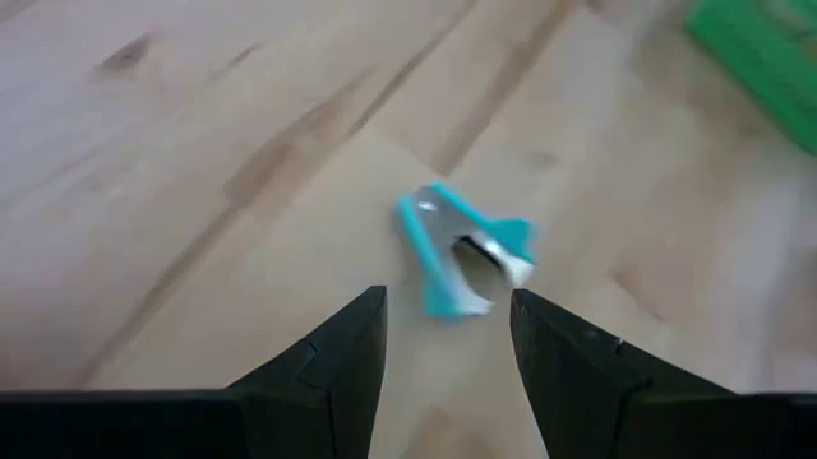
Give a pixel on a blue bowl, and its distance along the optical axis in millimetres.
This photo doesn't show any blue bowl.
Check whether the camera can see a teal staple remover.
yes
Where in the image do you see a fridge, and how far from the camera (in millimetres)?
This image doesn't seem to have a fridge in it.
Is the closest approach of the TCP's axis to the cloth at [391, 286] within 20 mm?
I can't spot any cloth.
